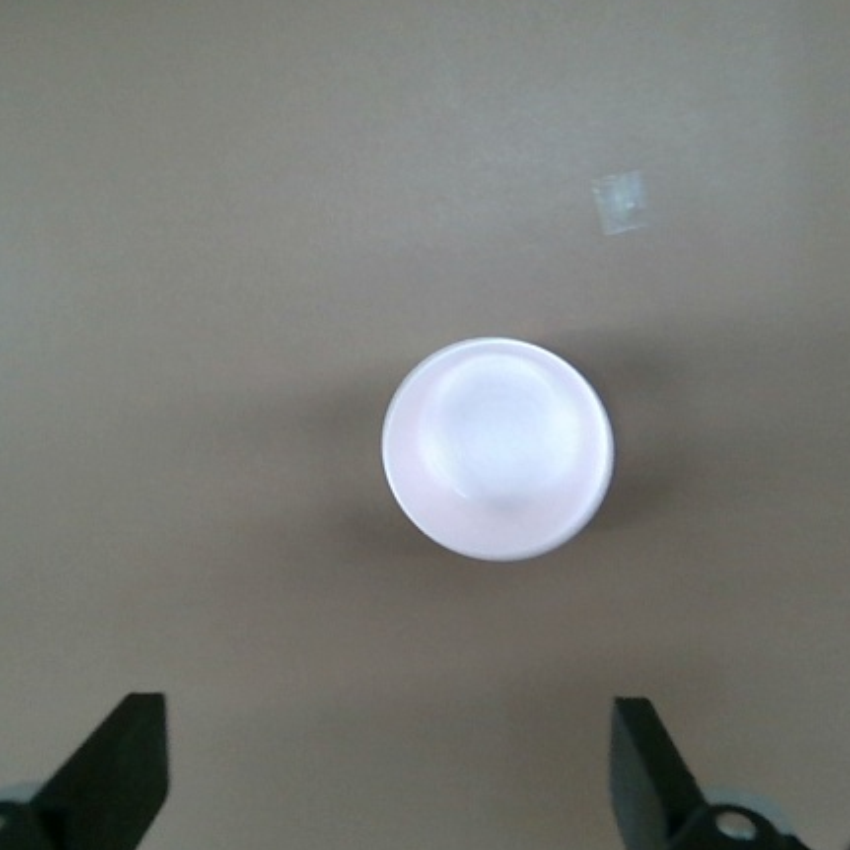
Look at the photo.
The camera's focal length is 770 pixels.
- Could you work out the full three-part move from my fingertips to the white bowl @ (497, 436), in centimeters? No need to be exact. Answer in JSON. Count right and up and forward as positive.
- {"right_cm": 4, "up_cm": 3, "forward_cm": 28}
